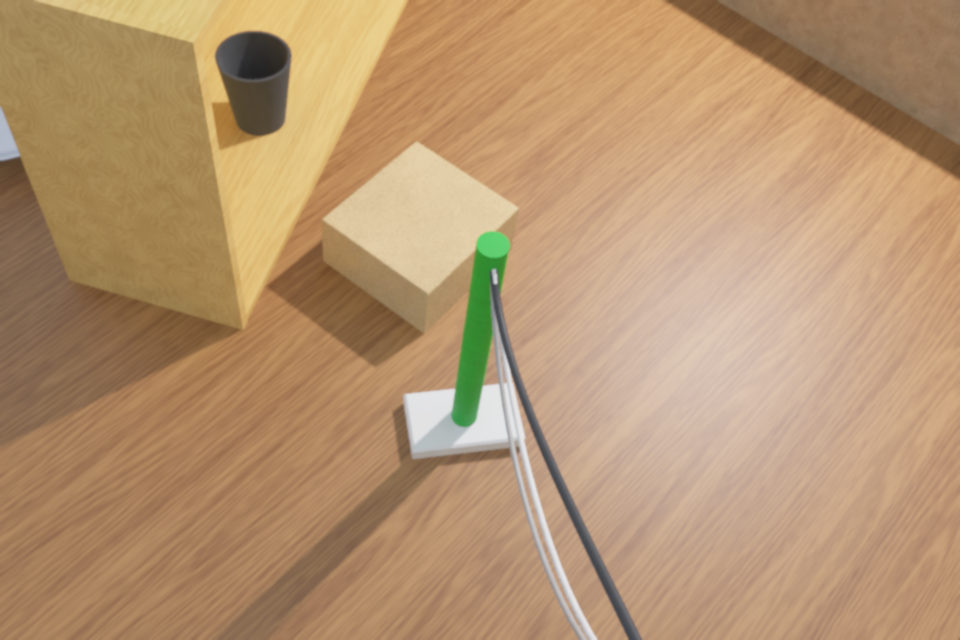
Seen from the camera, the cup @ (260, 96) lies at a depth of 92.5 centimetres.
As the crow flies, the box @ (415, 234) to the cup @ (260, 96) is 20.4 centimetres.
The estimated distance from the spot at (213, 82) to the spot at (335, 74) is 12.1 centimetres.
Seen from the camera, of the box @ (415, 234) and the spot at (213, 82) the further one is the spot at (213, 82).
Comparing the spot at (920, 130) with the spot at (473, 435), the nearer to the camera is the spot at (473, 435).
